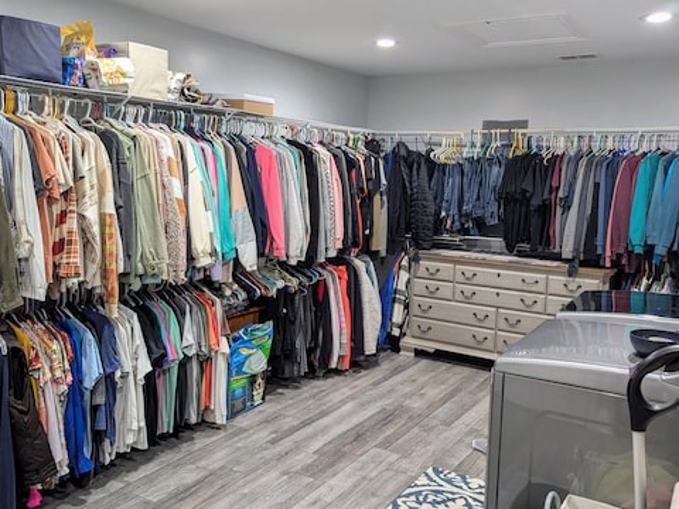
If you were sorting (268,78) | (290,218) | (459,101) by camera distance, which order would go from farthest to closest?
(459,101) → (268,78) → (290,218)

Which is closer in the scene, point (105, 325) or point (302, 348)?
point (105, 325)

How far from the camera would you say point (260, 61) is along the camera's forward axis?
4.54 meters

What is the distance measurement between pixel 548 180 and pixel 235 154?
2.39 m

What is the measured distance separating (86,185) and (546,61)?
12.1 feet

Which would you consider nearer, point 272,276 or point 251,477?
point 251,477

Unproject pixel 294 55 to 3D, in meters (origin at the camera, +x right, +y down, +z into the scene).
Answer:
(-0.36, -1.58, 4.87)

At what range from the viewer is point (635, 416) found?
113cm

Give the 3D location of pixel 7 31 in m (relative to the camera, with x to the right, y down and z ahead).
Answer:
(-1.35, -0.91, 2.45)

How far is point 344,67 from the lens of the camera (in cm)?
538

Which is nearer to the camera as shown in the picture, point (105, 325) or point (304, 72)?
point (105, 325)

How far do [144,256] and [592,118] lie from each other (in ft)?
12.3

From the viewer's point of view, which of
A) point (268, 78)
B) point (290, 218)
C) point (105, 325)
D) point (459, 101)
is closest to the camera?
point (105, 325)

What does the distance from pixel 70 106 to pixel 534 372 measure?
263 cm

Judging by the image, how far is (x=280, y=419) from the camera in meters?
3.73

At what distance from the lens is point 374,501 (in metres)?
2.88

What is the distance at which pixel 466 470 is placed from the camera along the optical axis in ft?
10.5

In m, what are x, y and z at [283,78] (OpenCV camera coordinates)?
(-0.44, -1.38, 4.81)

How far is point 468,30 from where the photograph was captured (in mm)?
3762

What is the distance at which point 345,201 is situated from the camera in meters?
4.36

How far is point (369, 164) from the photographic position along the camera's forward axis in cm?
466

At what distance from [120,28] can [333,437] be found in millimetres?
2618

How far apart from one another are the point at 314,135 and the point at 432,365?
203cm
